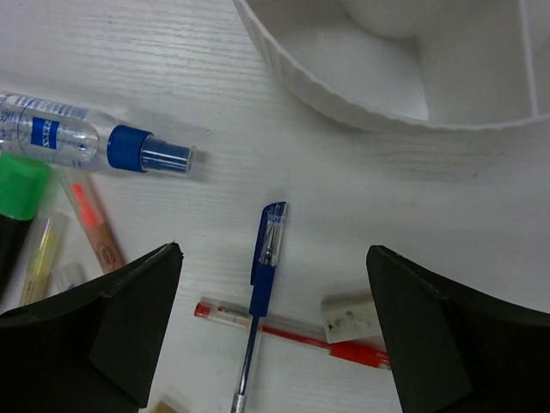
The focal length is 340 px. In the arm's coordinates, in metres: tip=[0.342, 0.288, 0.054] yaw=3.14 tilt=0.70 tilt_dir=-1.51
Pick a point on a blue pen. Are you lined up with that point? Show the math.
Blue pen: pixel (270, 232)
Where the gripper would land if it went straight down: (277, 230)
Error right in the picture ~ -0.004 m
Error up in the picture ~ -0.001 m
Picture right, in the arm's axes = (cos(yaw), sin(yaw)) = (cos(3.14), sin(3.14)) = (-1.000, 0.002)
Picture up, in the arm's axes = (-sin(yaw), cos(yaw)) = (-0.002, -1.000)
Move = error right * picture right + error up * picture up = -0.004 * (-1.000, 0.002) + (-0.001) * (-0.002, -1.000) = (0.004, 0.001) m
New position = tip + move = (0.342, 0.288) + (0.004, 0.001) = (0.346, 0.289) m
Length of the move = sqrt(0.004**2 + 0.001**2) = 0.004 m
Lined up (within 0.02 m)? 0.004 < 0.02, so yes
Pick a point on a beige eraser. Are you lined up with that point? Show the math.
Beige eraser: pixel (350, 318)
Where the gripper would land if it went straight down: (277, 230)
Error right in the picture ~ 0.041 m
Error up in the picture ~ -0.051 m
Picture right, in the arm's axes = (cos(yaw), sin(yaw)) = (cos(3.14), sin(3.14)) = (-1.000, 0.002)
Picture up, in the arm's axes = (-sin(yaw), cos(yaw)) = (-0.002, -1.000)
Move = error right * picture right + error up * picture up = 0.041 * (-1.000, 0.002) + (-0.051) * (-0.002, -1.000) = (-0.041, 0.051) m
New position = tip + move = (0.342, 0.288) + (-0.041, 0.051) = (0.301, 0.339) m
Length of the move = sqrt((-0.041)**2 + 0.051**2) = 0.065 m
Lined up (within 0.02 m)? 0.065 >= 0.02, so no
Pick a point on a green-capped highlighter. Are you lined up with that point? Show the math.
Green-capped highlighter: pixel (23, 176)
Where the gripper would land if it went straight down: (277, 230)
Error right in the picture ~ -0.138 m
Error up in the picture ~ 0.033 m
Picture right, in the arm's axes = (cos(yaw), sin(yaw)) = (cos(3.14), sin(3.14)) = (-1.000, 0.002)
Picture up, in the arm's axes = (-sin(yaw), cos(yaw)) = (-0.002, -1.000)
Move = error right * picture right + error up * picture up = -0.138 * (-1.000, 0.002) + 0.033 * (-0.002, -1.000) = (0.138, -0.033) m
New position = tip + move = (0.342, 0.288) + (0.138, -0.033) = (0.480, 0.255) m
Length of the move = sqrt(0.138**2 + (-0.033)**2) = 0.142 m
Lined up (within 0.02 m)? 0.142 >= 0.02, so no
